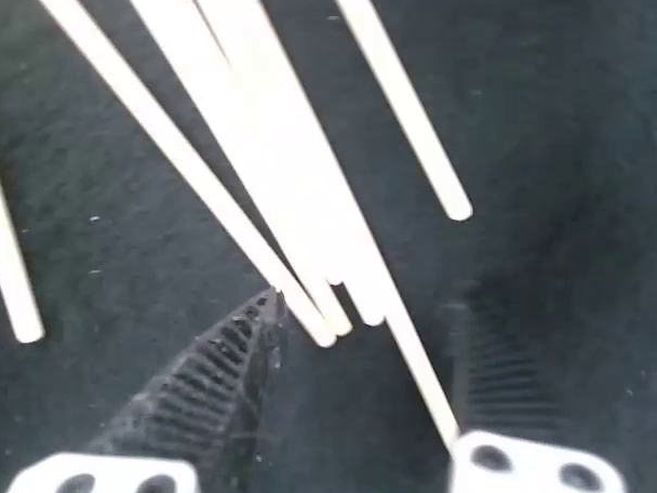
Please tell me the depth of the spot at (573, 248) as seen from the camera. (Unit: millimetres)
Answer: ~154 millimetres
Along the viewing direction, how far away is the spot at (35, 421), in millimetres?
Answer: ~143 millimetres
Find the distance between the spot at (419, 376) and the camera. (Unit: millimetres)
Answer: ~154 millimetres
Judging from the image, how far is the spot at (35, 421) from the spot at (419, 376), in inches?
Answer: ~4.5 inches
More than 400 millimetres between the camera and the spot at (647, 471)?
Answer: no
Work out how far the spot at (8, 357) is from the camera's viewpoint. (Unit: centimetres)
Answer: ~13.9 centimetres
